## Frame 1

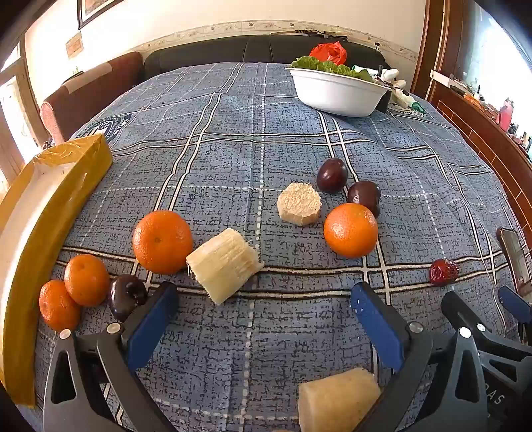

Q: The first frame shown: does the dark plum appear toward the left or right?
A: left
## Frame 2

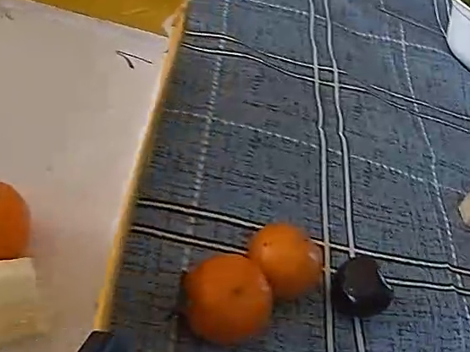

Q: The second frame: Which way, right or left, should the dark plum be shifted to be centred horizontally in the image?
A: left
